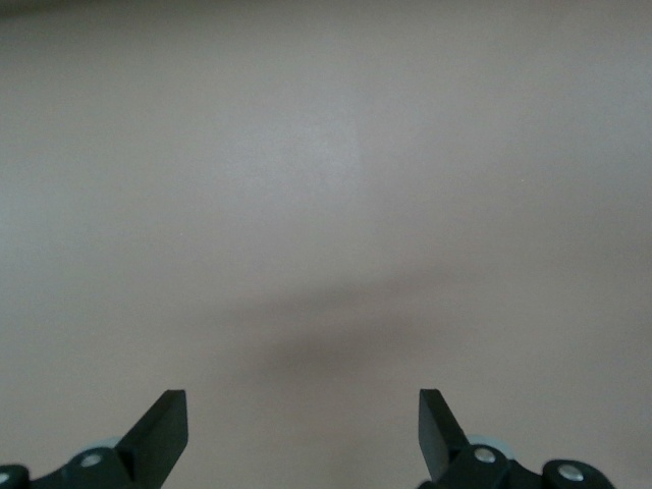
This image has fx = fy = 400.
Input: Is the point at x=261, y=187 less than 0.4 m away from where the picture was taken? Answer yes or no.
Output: no
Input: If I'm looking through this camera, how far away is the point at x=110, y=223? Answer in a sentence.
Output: The camera is separated from the point at x=110, y=223 by 0.548 m.
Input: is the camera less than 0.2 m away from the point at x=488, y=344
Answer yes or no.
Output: no
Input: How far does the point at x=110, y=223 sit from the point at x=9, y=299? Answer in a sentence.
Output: Between the point at x=9, y=299 and the point at x=110, y=223, the distance is 0.194 m.
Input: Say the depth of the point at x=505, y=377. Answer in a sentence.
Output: The z-distance from the camera to the point at x=505, y=377 is 0.589 m.
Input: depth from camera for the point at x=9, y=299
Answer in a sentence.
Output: The range from the camera to the point at x=9, y=299 is 0.569 m.
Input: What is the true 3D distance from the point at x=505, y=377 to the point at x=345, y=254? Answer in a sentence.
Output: A straight line from the point at x=505, y=377 to the point at x=345, y=254 would be 0.306 m long.
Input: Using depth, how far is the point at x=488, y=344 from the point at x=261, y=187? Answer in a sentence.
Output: As the crow flies, the point at x=488, y=344 to the point at x=261, y=187 is 0.401 m.
